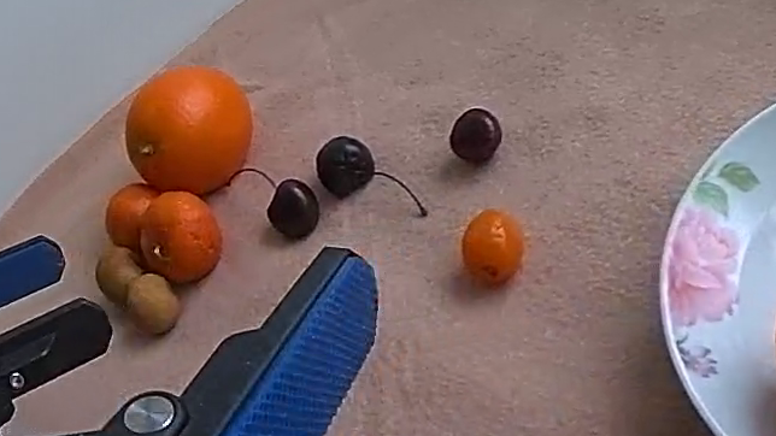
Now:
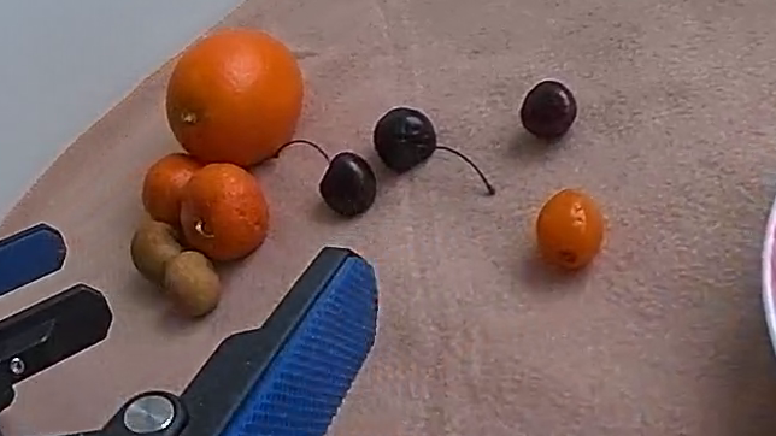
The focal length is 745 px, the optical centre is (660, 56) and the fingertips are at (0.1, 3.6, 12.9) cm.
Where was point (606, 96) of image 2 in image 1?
[530, 122]
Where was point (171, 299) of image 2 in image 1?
[133, 319]
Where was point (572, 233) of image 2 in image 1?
[493, 250]
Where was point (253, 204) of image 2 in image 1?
[207, 228]
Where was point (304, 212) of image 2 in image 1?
[254, 236]
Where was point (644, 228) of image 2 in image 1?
[561, 244]
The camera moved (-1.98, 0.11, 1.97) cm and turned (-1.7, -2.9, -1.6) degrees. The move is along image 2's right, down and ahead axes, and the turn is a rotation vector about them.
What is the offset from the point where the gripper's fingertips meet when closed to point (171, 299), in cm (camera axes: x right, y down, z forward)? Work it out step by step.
In image 1: (133, 319)
Lens distortion: too large to triangulate
Depth ≈ 24.7 cm
Right of the camera ≈ -20.2 cm
Down from the camera ≈ 10.1 cm
From the fingertips = (right, down, depth) − fingertips = (-20.2, 10.1, 24.7) − (0.1, 3.6, 12.9) = (-20.3, 6.5, 11.8) cm
Would the fingertips close on that exact spot? no
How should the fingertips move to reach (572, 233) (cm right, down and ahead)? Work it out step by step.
In image 1: (493, 250)
Lens distortion: too large to triangulate
Depth ≈ 24.7 cm
Right of the camera ≈ -3.0 cm
Down from the camera ≈ 6.0 cm
From the fingertips = (right, down, depth) − fingertips = (-3.0, 6.0, 24.7) − (0.1, 3.6, 12.9) = (-3.1, 2.4, 11.8) cm
Would the fingertips close on that exact spot? no
